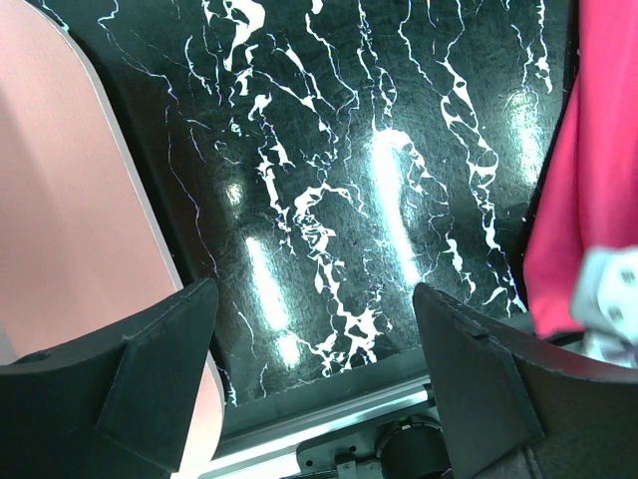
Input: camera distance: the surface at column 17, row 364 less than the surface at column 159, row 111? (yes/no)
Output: yes
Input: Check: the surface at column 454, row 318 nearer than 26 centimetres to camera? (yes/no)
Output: yes
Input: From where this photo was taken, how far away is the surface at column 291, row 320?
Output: 31.9 centimetres
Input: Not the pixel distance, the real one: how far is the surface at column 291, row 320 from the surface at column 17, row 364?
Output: 25.5 centimetres
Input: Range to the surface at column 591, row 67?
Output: 28.9 centimetres
